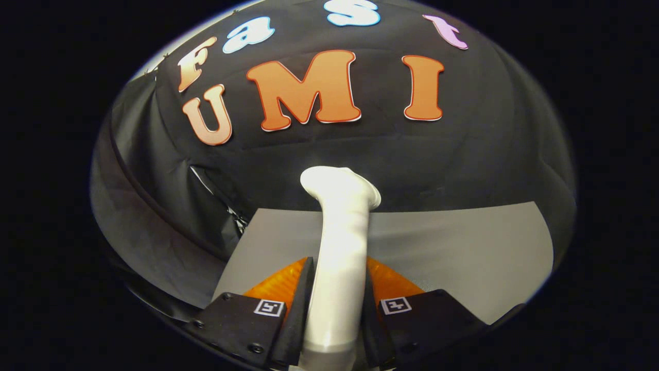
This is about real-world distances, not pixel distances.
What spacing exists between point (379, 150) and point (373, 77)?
1.082 feet

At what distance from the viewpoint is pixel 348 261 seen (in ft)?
0.354

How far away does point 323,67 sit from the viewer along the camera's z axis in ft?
1.304

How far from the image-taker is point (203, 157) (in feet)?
2.227

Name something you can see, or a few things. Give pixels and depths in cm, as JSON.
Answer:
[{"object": "white garment steamer", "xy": [341, 247], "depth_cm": 11.8}]

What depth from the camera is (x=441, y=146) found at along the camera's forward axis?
0.587m

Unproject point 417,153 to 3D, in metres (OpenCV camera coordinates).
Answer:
(0.350, -0.187, 0.626)

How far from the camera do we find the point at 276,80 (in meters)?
0.424

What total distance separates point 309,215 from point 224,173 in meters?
0.777

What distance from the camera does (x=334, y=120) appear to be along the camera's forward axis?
21.47 inches

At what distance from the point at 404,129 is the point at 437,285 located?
23.83 inches

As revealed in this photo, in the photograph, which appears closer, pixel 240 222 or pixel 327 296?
pixel 327 296

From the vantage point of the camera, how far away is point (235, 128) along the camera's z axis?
56.4 cm

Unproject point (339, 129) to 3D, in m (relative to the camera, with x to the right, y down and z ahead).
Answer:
(0.018, -0.262, 0.570)

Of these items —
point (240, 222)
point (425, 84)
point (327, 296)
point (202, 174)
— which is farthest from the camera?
point (240, 222)

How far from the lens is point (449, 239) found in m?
0.166

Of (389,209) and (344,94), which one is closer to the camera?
(344,94)

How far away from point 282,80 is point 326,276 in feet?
2.024
